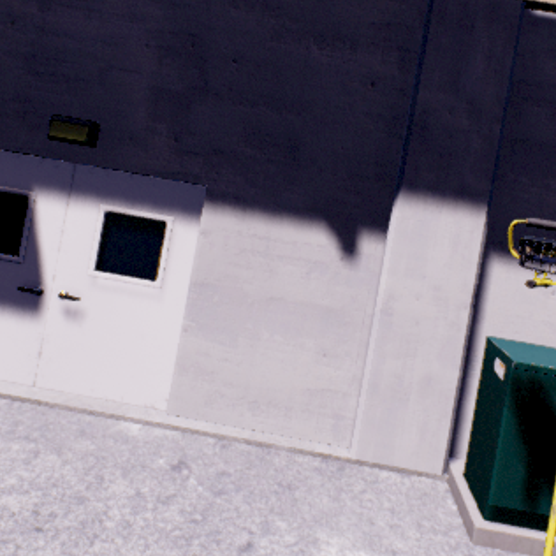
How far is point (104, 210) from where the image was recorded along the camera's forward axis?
632 centimetres

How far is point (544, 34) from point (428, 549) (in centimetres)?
505

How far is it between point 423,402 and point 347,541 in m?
1.67

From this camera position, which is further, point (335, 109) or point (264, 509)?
point (335, 109)

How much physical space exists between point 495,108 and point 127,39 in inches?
158

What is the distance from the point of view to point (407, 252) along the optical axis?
5.77 meters

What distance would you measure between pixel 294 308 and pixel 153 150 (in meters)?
2.29

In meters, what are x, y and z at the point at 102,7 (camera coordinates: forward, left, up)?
(5.93, 1.91, 2.97)

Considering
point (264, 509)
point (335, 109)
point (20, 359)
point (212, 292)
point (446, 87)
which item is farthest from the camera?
point (20, 359)

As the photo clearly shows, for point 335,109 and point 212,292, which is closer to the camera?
point 335,109

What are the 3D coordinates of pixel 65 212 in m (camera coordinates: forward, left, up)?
(6.39, 2.31, 0.78)

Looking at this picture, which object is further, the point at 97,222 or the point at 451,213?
the point at 97,222

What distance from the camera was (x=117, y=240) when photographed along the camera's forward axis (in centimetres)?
639

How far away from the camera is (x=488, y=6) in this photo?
17.4 feet

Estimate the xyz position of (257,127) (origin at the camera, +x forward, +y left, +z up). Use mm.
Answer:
(5948, 207, 1654)

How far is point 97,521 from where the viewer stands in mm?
4666

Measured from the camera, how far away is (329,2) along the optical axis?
5.66 metres

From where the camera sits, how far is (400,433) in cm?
605

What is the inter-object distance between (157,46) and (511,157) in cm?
401

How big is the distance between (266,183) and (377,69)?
172 cm

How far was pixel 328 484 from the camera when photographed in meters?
5.67

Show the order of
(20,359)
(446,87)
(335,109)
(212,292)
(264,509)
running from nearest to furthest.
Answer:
(264,509) < (446,87) < (335,109) < (212,292) < (20,359)

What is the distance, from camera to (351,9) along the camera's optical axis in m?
5.65
